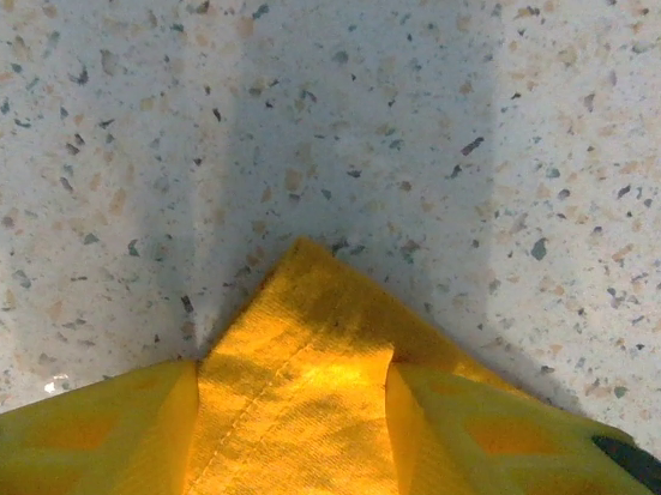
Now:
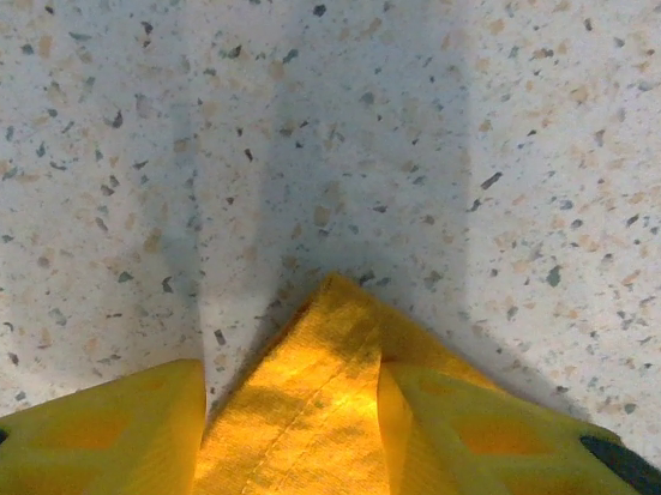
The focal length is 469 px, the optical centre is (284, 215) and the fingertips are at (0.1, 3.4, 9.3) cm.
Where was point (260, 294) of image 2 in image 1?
[229, 259]
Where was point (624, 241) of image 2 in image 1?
[615, 213]
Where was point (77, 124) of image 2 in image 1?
[41, 80]
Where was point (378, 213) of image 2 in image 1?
[352, 178]
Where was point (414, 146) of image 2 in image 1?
[390, 108]
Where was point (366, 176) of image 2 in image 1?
[339, 139]
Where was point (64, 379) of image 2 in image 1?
[28, 342]
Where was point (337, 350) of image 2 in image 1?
[304, 319]
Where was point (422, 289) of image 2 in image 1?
[399, 259]
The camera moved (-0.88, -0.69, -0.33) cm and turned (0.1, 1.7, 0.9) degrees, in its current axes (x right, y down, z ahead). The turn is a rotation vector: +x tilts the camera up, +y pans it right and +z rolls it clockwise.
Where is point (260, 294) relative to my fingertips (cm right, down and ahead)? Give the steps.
In image 1: (229, 259)
Lens distortion: small
Corrected for the turn = (229, 259) rotated by (-0.1, -1.7, -0.9) degrees = (216, 261)
Parallax in x = 216 - 260 = -44 px
Pixels from centre = 216 - 284 = -68 px
Depth = (focal length × move right - pixels from centre × move ahead) / parallax = (469 × (-0.88) - (-68) × (-0.33)) / (-44) = (-412.72 - 22.44) / (-44) = -435.16 / (-44) = 9.9 cm
Right of the camera = (x - centre x) × depth / focal length = (260 - 284) × 9.9 / 469 = -0.5 cm
Down from the camera = (y - centre y) × depth / focal length = (294 - 215) × 9.9 / 469 = 1.7 cm
Offset = (right, down, depth) - fingertips = (-0.5, 1.7, 9.9) - (0.1, 3.4, 9.3) = (-0.6, -1.7, 0.6) cm
Between the fingers? maybe
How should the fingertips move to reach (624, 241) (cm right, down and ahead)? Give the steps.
In image 1: (615, 213)
Lens distortion: small
Corrected for the turn = (615, 213) rotated by (-0.1, -1.7, -0.9) degrees = (595, 209)
Parallax in y = 209 - 241 = -32 px
Pixels from centre = 209 - 215 = -6 px
Depth = (focal length × move down - pixels from centre × move ahead) / parallax = (469 × (-0.69) - (-6) × (-0.33)) / (-32) = (-323.61 - 1.98) / (-32) = -325.59 / (-32) = 10.2 cm
Right of the camera = (x - centre x) × depth / focal length = (624 - 284) × 10.2 / 469 = 7.4 cm
Down from the camera = (y - centre y) × depth / focal length = (241 - 215) × 10.2 / 469 = 0.6 cm
Offset = (right, down, depth) - fingertips = (7.4, 0.6, 10.2) - (0.1, 3.4, 9.3) = (7.3, -2.8, 0.9) cm
Between the fingers? no
